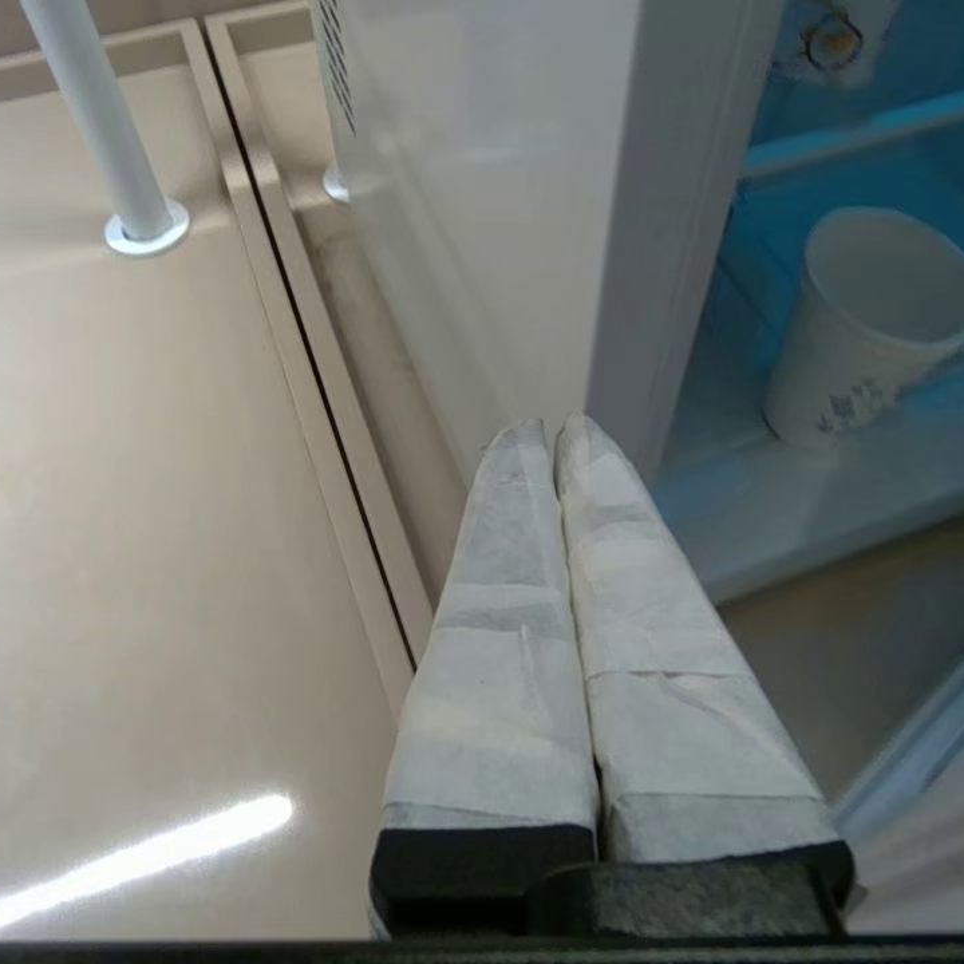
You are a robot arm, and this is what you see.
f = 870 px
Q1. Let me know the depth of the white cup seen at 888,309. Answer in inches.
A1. about 14.6 inches

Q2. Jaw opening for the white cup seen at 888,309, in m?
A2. about 0.063 metres

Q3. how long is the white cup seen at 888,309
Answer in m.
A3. about 0.092 metres

